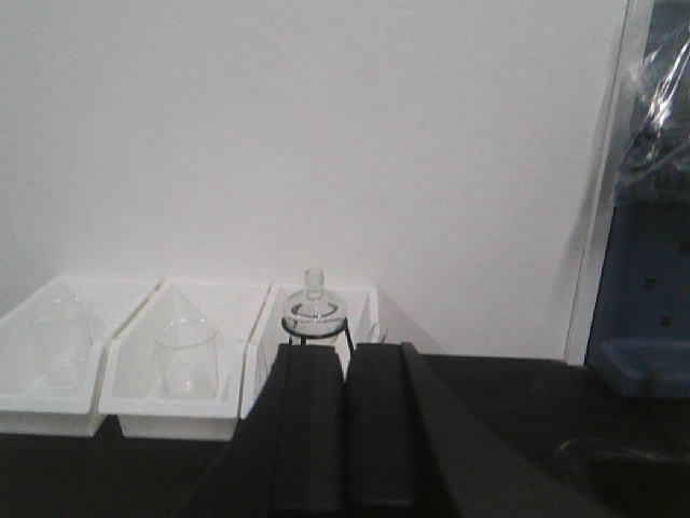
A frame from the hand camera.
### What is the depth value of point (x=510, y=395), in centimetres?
~72.0 centimetres.

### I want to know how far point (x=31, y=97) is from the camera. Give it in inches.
~27.5 inches.

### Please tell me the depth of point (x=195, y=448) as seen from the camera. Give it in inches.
~24.1 inches.

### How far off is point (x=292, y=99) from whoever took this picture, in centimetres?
~69.0 centimetres.

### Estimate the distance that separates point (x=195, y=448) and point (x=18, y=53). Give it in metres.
~0.538 metres.

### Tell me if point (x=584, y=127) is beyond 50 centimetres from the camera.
Yes.

